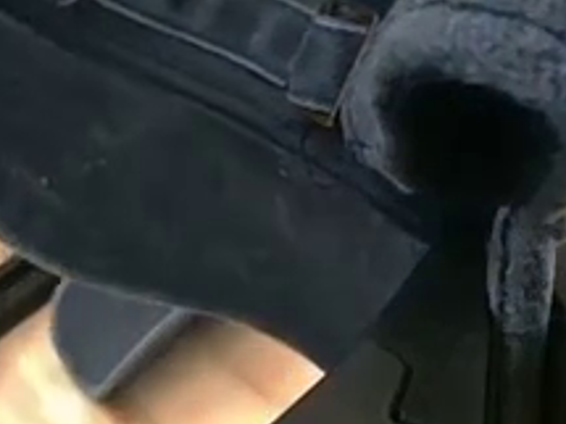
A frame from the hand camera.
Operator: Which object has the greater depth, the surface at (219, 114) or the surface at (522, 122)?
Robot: The surface at (219, 114)
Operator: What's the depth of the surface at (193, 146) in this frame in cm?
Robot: 15 cm
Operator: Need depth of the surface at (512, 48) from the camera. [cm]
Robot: 8 cm
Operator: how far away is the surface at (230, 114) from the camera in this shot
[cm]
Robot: 14 cm
